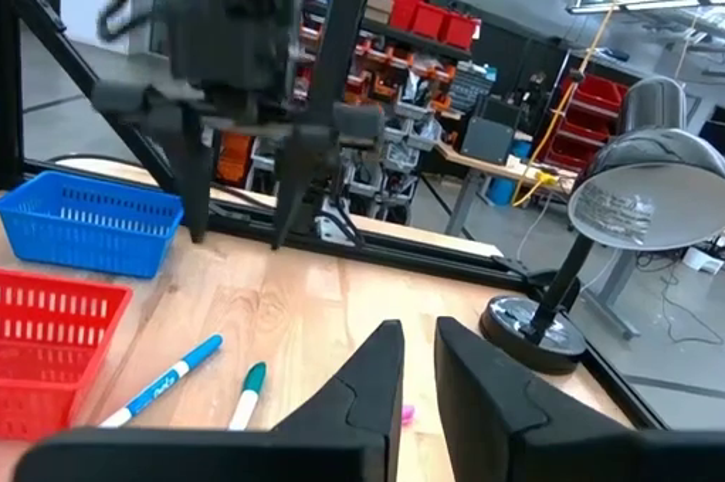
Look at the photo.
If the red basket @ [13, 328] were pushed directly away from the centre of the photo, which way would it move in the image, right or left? left
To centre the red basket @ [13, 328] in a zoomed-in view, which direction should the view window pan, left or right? left
